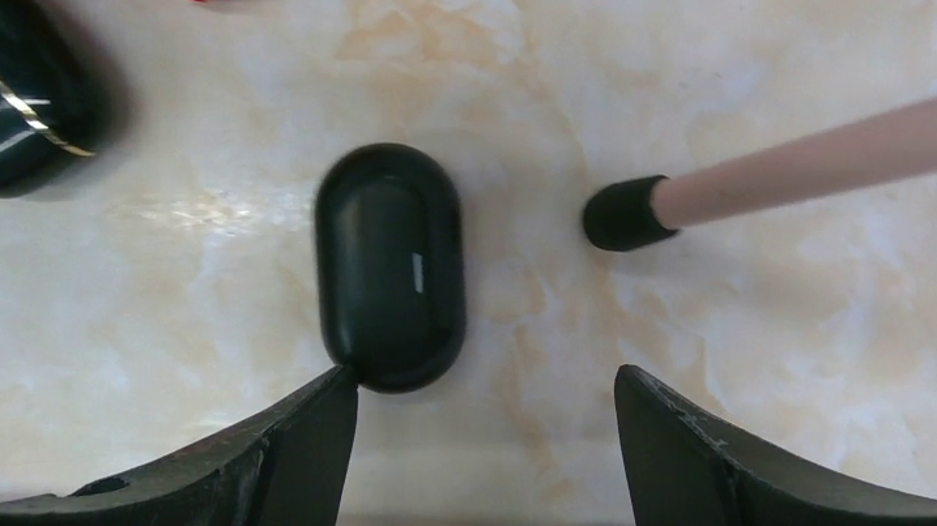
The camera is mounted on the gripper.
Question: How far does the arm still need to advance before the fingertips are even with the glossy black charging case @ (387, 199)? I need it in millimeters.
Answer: 31

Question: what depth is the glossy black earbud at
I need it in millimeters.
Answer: 130

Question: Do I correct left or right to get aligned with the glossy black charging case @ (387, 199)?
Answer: left

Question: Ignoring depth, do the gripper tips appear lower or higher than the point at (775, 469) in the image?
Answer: higher

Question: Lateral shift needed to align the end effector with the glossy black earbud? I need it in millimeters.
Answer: left 107

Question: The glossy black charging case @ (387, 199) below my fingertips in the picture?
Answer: no

